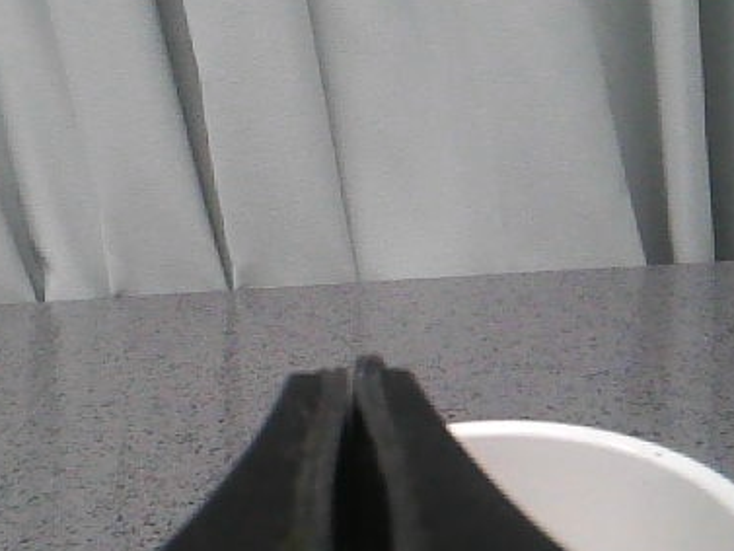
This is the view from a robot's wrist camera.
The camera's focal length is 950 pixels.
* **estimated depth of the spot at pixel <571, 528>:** 21 centimetres
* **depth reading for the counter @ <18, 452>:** 44 centimetres
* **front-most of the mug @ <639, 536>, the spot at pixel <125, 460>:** The mug @ <639, 536>
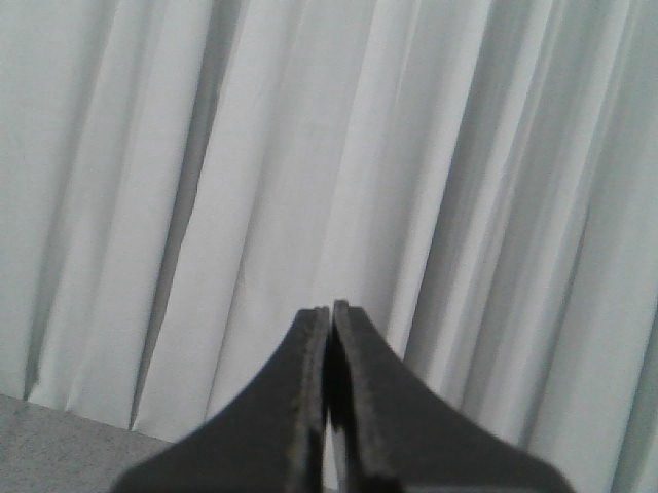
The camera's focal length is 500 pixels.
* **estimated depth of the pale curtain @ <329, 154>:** 69 centimetres
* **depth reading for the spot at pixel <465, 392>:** 72 centimetres
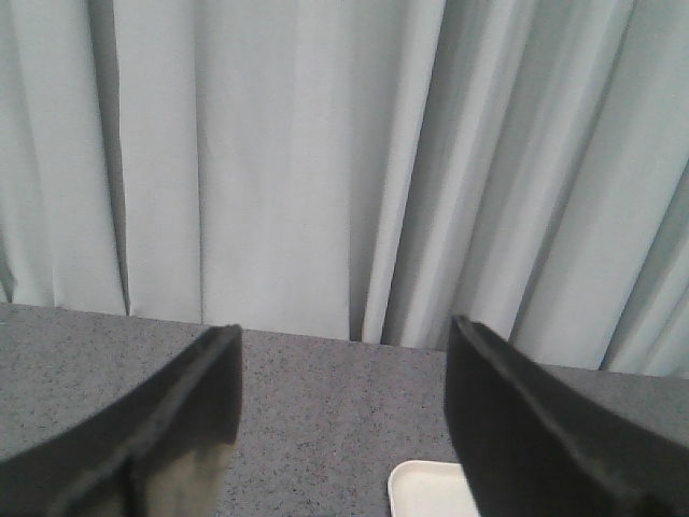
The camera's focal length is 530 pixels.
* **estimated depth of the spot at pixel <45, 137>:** 56 centimetres
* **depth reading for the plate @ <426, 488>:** 50 centimetres
